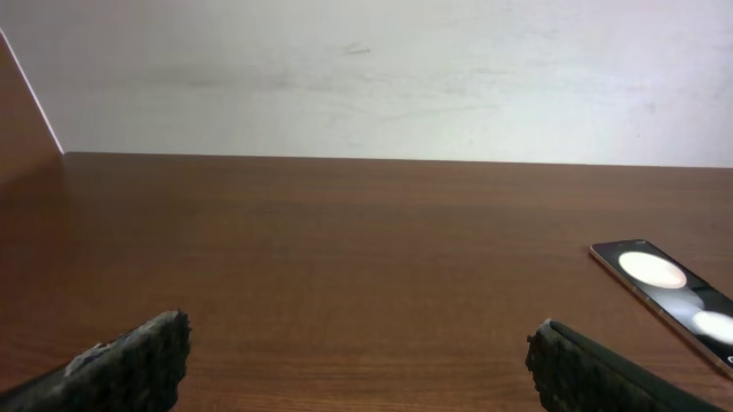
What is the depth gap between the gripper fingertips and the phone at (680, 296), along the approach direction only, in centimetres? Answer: Roughly 19.5 centimetres.
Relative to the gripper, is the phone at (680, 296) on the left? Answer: no
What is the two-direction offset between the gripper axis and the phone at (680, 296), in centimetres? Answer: Right by 28.6 centimetres and down by 14.9 centimetres.
